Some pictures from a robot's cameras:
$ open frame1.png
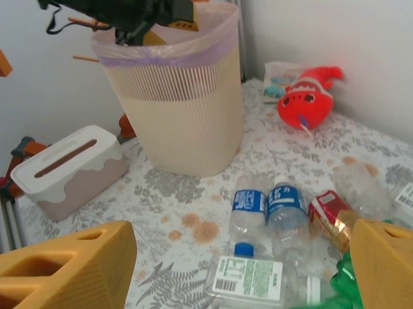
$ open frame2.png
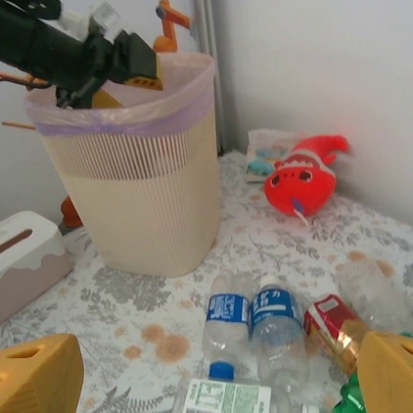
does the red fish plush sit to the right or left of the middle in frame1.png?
right
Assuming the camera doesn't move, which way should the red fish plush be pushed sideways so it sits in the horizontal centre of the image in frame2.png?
left
